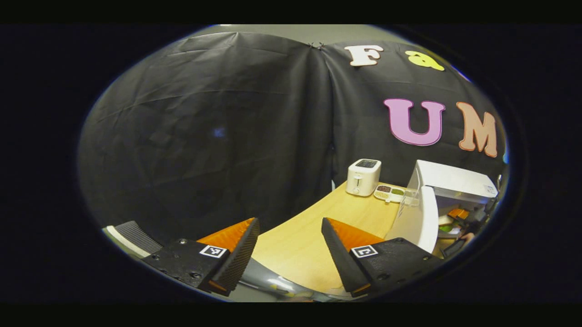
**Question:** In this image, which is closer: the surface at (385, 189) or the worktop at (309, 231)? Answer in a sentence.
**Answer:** Of the two, the surface at (385, 189) and the worktop at (309, 231), the one nearest the camera is the worktop at (309, 231).

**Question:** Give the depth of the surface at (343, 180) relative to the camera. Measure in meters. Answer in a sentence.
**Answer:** The camera sees the surface at (343, 180) at a depth of 0.896m.

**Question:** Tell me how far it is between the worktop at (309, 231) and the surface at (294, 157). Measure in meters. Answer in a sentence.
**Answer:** The segment joining the worktop at (309, 231) and the surface at (294, 157) has a length of 0.407m.

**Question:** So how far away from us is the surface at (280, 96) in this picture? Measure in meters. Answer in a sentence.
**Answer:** Measured from the camera, the surface at (280, 96) is 0.599m away.

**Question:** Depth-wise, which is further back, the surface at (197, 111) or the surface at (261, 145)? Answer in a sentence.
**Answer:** Ranking the surface at (197, 111) and the surface at (261, 145) by depth, the farther comes out as the surface at (261, 145).

